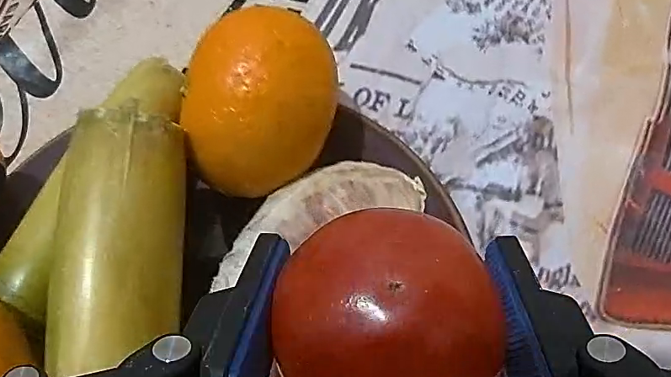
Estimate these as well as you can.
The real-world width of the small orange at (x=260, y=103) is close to 46 mm.
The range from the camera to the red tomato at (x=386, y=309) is 86 mm.
